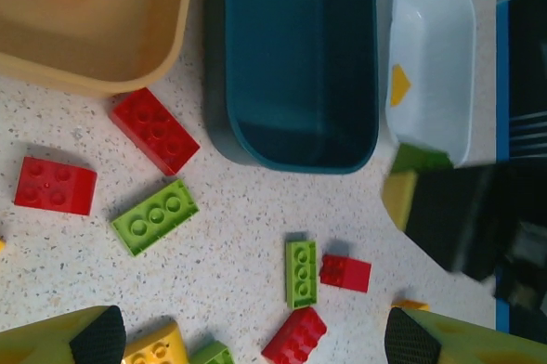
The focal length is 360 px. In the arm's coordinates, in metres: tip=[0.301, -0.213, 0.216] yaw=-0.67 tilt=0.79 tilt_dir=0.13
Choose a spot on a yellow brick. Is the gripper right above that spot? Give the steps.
Yellow brick: at (400, 81)
Going straight down, the gripper lands at: (93, 254)
Offset right in the image ~ 0.316 m
Offset up in the image ~ 0.185 m
Image right, in the arm's axes = (cos(yaw), sin(yaw)) = (cos(-0.67), sin(-0.67)) = (0.784, -0.621)
Image up, in the arm's axes = (-sin(yaw), cos(yaw)) = (0.621, 0.784)
Move = offset right * image right + offset up * image up = 0.316 * (0.784, -0.621) + 0.185 * (0.621, 0.784) = (0.363, -0.051) m
New position = tip + move = (0.301, -0.213) + (0.363, -0.051) = (0.664, -0.264) m
Length of the move = sqrt(0.363**2 + (-0.051)**2) = 0.367 m
Lined up (within 0.02 m)? 0.367 >= 0.02, so no
